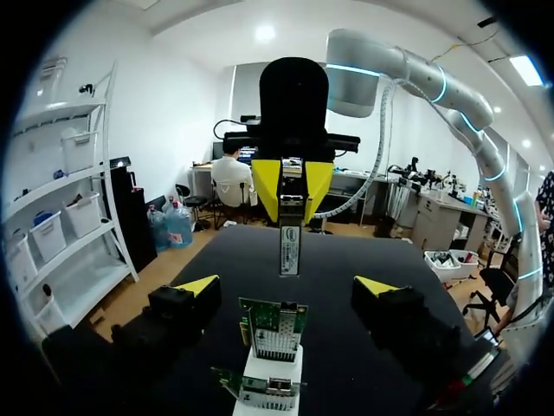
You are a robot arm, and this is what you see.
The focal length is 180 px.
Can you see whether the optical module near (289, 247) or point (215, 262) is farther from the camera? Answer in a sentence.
Ranking the optical module near (289, 247) and point (215, 262) by depth, the farther comes out as point (215, 262).

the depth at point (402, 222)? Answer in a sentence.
From where the picture was taken, point (402, 222) is about 2.077 m away.

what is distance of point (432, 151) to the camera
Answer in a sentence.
Measured from the camera, point (432, 151) is 2.267 m away.

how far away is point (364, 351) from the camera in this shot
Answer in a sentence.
The camera's distance to point (364, 351) comes out to 0.212 m.

